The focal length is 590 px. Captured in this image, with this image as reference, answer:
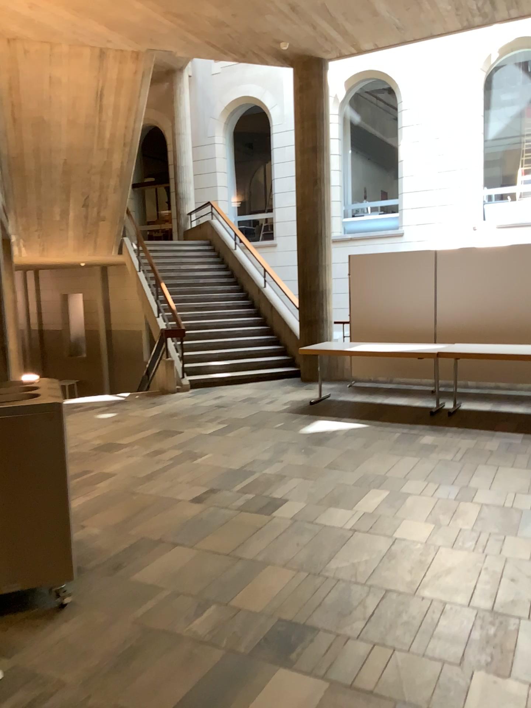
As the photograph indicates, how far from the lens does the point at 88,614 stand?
274cm

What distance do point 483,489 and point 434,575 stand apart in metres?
1.33

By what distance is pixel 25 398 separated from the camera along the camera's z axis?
3.01m

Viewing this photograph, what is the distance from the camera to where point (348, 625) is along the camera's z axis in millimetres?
2604

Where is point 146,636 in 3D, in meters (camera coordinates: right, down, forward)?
(-0.51, 1.26, 2.56)

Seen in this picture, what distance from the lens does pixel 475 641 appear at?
2.45 metres

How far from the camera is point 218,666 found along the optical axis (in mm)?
2344

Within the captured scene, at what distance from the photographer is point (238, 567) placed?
3.17 metres

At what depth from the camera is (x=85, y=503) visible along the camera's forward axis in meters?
4.16

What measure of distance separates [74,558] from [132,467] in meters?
1.64

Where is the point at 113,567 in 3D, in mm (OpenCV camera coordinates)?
(-824, 1205, 3205)

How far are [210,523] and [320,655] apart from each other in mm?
1491

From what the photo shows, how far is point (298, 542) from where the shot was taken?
3.45 m

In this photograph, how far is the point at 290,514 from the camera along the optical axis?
3.86m

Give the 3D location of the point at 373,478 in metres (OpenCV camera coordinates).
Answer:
(0.83, 1.00, 4.46)
